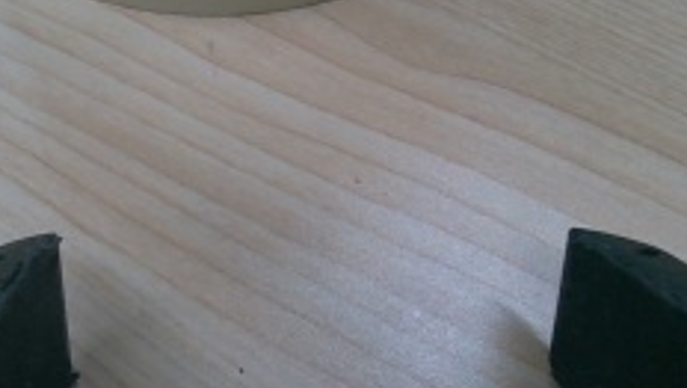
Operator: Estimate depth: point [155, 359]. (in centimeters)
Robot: It's about 9.7 centimeters away.
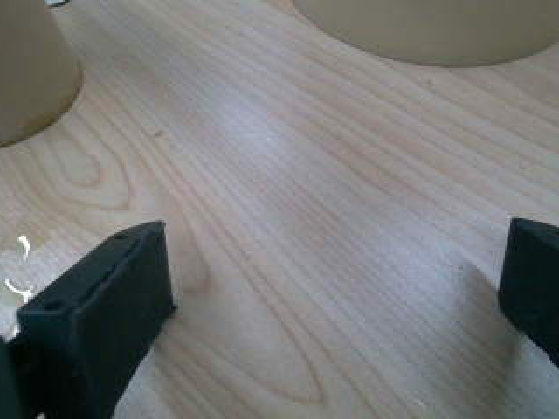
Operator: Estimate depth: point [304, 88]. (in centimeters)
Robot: It's about 13.3 centimeters away.
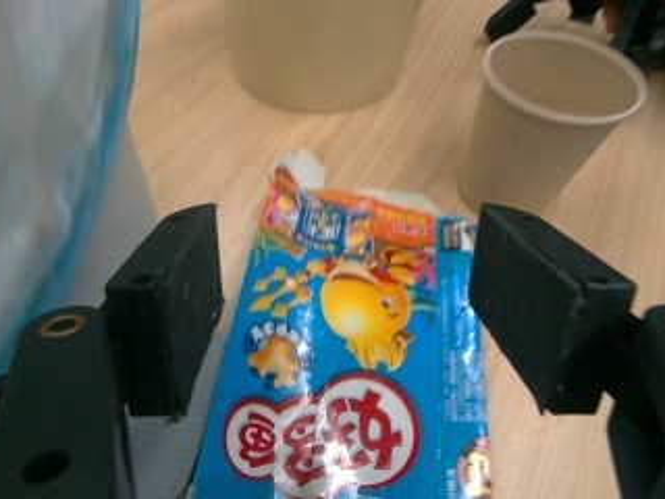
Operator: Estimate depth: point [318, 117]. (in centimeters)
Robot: It's about 32.0 centimeters away.
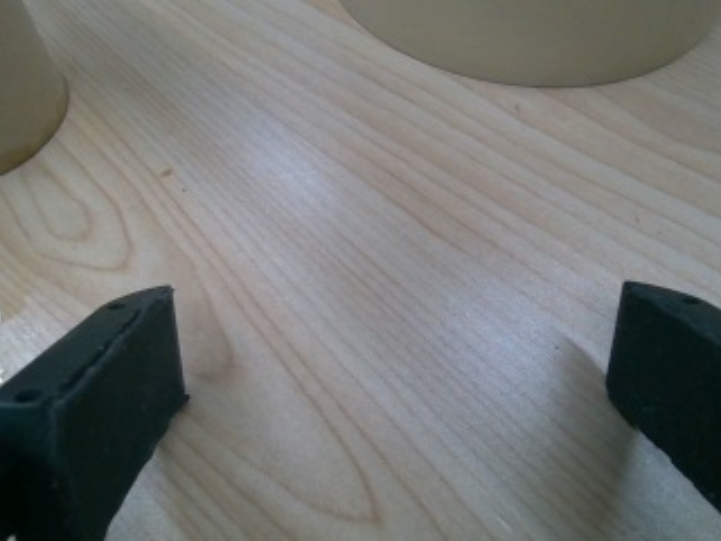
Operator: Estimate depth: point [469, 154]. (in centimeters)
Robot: It's about 12.7 centimeters away.
